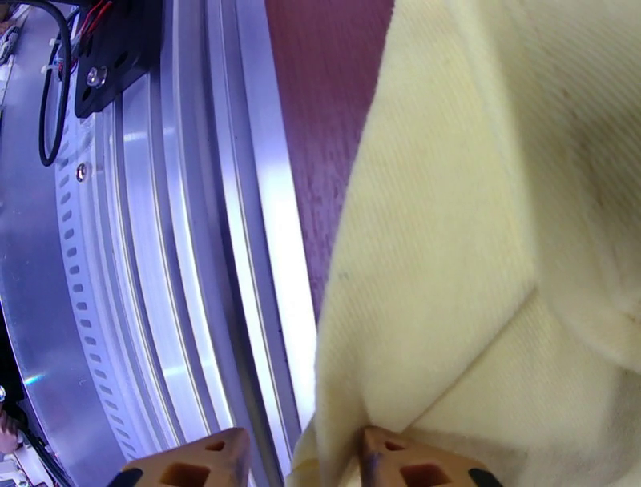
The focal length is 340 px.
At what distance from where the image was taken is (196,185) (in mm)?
106

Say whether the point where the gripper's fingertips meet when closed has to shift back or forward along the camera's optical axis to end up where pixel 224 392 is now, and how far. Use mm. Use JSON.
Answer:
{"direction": "forward", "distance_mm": 28}

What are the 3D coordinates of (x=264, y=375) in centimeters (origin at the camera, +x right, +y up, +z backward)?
(-1.7, -3.6, -10.7)

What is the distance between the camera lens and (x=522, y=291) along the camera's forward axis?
6.4 centimetres

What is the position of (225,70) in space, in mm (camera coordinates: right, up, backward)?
(-28, 62, -91)

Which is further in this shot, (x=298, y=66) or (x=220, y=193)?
(x=220, y=193)

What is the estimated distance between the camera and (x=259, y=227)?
96 millimetres

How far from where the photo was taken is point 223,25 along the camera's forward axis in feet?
0.287

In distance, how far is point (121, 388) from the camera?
156mm

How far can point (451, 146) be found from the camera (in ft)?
0.224

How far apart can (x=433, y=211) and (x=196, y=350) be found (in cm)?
9.8

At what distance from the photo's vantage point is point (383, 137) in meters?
0.072

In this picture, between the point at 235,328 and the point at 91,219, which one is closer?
the point at 235,328

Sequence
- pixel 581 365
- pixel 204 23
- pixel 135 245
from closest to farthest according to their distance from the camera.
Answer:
pixel 581 365, pixel 204 23, pixel 135 245

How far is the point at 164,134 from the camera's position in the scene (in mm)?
107

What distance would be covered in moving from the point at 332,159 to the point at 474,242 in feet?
0.131

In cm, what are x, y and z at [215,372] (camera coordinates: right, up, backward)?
(-3.7, -4.0, -11.9)

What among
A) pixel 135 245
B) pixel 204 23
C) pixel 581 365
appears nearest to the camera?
pixel 581 365

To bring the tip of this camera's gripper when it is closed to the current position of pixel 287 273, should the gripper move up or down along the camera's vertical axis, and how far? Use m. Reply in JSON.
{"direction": "up", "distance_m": 0.047}

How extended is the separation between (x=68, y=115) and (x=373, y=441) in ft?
0.719

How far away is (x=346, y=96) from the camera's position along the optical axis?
77 millimetres

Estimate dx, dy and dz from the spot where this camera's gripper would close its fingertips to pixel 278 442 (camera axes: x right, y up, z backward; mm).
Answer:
(-16, -17, -23)

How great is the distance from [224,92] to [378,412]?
10.4 cm

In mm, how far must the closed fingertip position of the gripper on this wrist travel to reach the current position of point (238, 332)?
43

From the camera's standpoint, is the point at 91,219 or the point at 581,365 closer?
the point at 581,365

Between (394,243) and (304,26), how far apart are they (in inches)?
2.61

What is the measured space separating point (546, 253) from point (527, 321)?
0.017 meters
